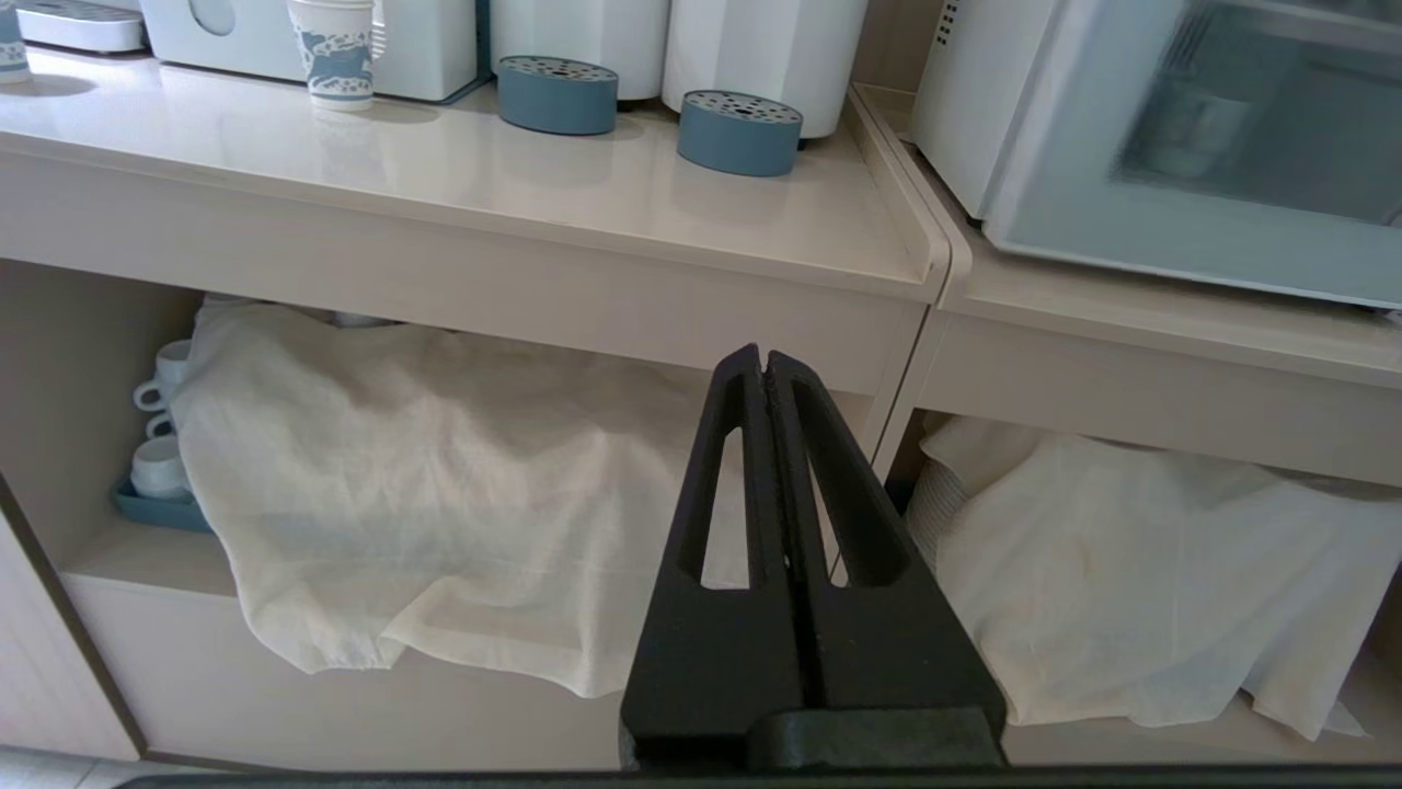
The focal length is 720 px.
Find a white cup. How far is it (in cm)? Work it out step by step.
Pixel: (158, 467)
Endpoints: (149, 441), (164, 499)
Apparent span = √((164 − 149)² + (499 − 441)²) = 60 px
True span ≈ 7.1 cm
Depth = focal length × true span ÷ apparent span = 720 × 7.1 ÷ 60 = 85.2 cm
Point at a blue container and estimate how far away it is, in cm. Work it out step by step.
Pixel: (737, 138)
Endpoints: (680, 123), (798, 143)
Apparent span = √((798 − 680)² + (143 − 123)²) = 120 px
True span ≈ 11.2 cm
Depth = focal length × true span ÷ apparent span = 720 × 11.2 ÷ 120 = 67.2 cm
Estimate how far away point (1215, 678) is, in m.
0.82
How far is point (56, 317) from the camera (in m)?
0.72
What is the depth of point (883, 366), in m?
0.56
